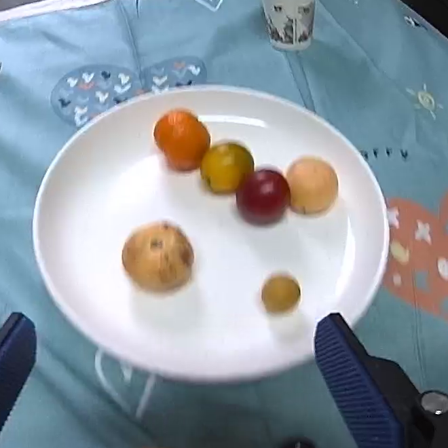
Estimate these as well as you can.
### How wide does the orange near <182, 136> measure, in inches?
approx. 1.5in

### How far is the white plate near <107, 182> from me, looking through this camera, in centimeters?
approx. 33.4cm

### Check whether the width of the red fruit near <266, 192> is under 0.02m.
no

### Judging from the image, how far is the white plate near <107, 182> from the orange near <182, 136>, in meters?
approx. 0.071m

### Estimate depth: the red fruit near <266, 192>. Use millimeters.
approx. 283mm

